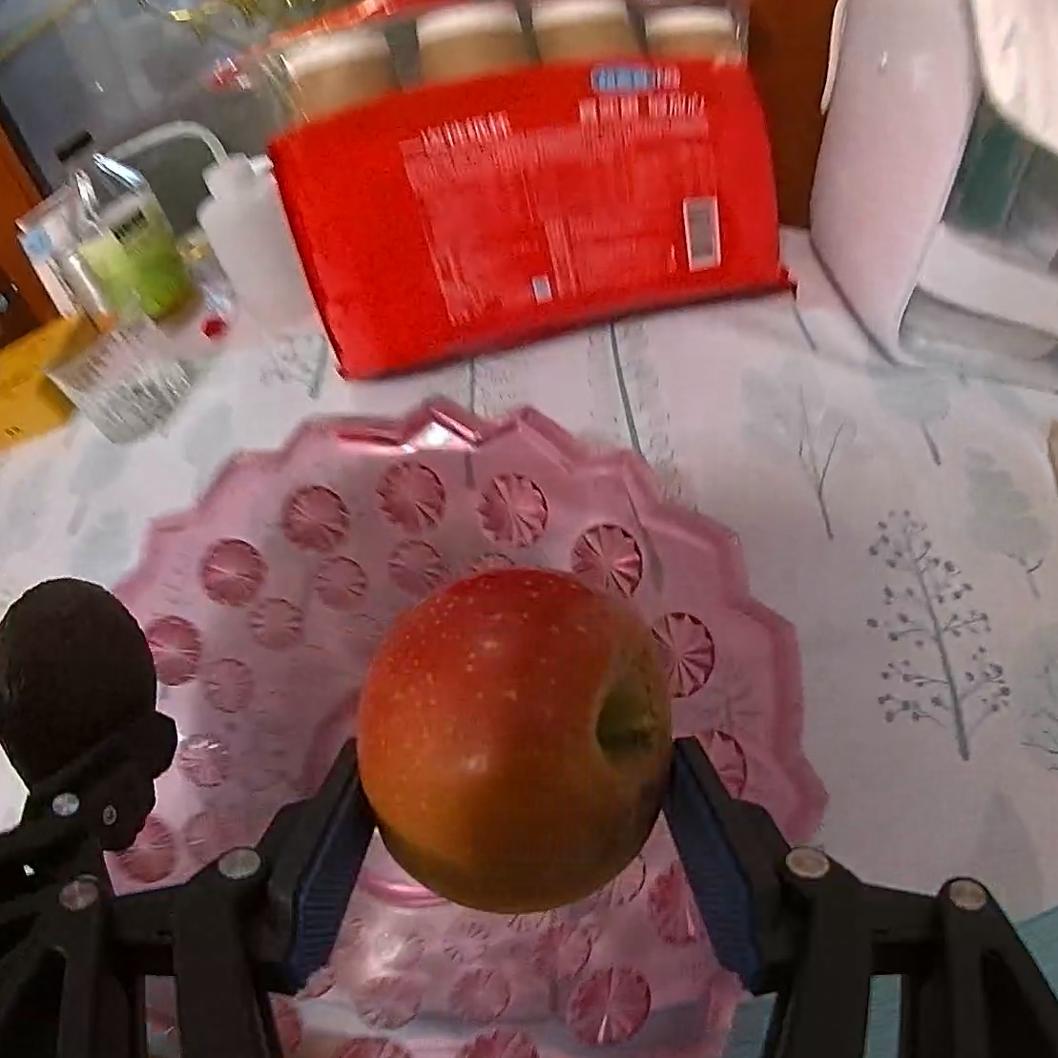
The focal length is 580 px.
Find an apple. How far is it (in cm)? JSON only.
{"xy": [516, 720], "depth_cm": 8.3}
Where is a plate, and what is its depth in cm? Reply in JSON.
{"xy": [463, 1034], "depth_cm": 15.5}
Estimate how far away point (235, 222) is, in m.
0.288
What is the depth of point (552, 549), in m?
0.225
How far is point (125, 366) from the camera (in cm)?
29.3
